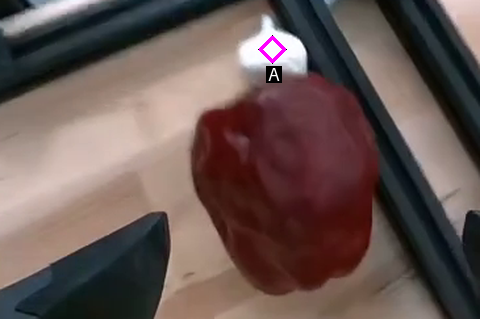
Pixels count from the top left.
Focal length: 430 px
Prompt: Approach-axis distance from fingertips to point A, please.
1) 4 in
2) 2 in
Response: 1) 4 in

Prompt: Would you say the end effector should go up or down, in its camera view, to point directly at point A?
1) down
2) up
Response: 2) up

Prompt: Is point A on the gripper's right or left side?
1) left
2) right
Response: 1) left

